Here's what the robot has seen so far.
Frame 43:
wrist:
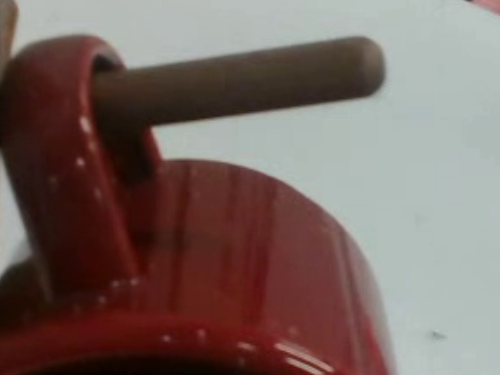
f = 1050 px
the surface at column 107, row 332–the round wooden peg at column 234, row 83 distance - 1.6 in
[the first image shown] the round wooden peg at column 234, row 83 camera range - 6.1 in
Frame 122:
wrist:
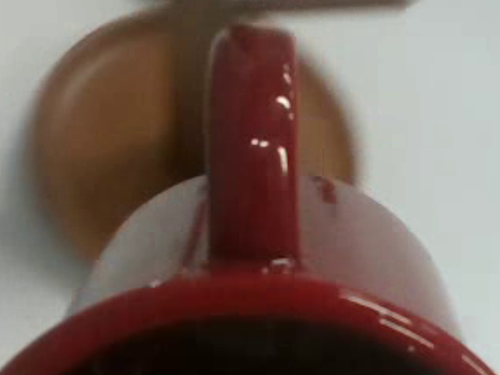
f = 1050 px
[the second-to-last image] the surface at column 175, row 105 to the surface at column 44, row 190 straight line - 0.9 in
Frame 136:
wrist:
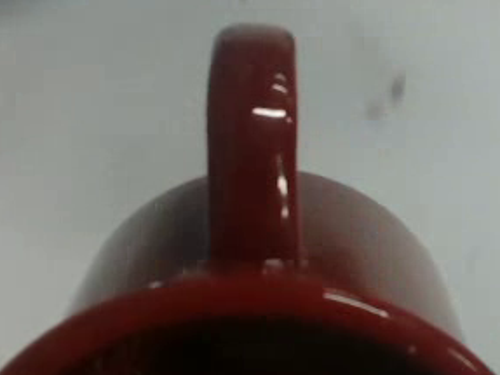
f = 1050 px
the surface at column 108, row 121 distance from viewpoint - 16.1 in
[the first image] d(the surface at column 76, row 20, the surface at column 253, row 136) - 4.3 in
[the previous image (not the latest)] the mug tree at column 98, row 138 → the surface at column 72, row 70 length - 1.4 in
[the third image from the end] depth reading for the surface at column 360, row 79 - 6.1 in
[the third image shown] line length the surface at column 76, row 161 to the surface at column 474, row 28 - 6.3 in
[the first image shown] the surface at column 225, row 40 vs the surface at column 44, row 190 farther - The surface at column 225, row 40
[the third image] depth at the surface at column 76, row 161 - 16.0 in
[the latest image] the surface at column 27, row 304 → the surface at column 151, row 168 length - 2.7 in
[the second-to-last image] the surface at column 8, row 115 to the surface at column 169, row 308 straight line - 15.1 in
